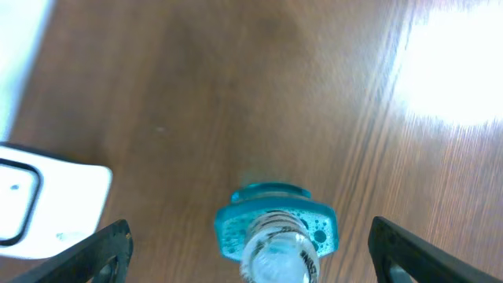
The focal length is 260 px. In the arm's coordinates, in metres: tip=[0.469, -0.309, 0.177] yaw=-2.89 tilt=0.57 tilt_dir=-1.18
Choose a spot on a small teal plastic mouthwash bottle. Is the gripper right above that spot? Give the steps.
Small teal plastic mouthwash bottle: at (271, 208)
Going straight down, the gripper lands at: (257, 211)
Error right in the picture ≈ 0.008 m
Error up in the picture ≈ 0.001 m
Picture right, in the arm's axes = (cos(yaw), sin(yaw)) = (cos(-2.89), sin(-2.89)) = (-0.969, -0.249)
Picture up, in the arm's axes = (-sin(yaw), cos(yaw)) = (0.249, -0.969)
Move = error right · picture right + error up · picture up = 0.008 · (-0.969, -0.249) + 0.001 · (0.249, -0.969) = (-0.008, -0.003) m
Target = tip + move = (0.469, -0.309) + (-0.008, -0.003) = (0.461, -0.312) m
Distance to move = √((-0.008)² + (-0.003)²) = 0.009 m
Lined up (within 0.02 m)? 0.009 < 0.02, so yes
